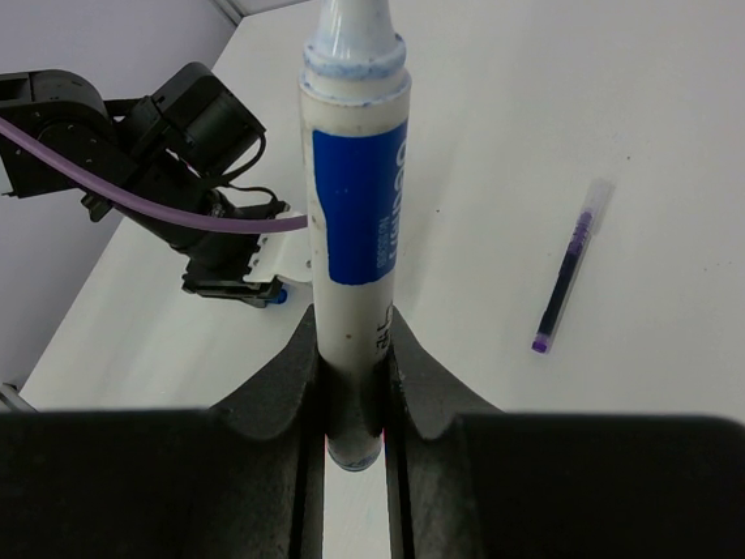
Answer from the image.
> will need to grip the blue label at pixel (x=359, y=170), how wide is it
Answer in cm.
1.1 cm
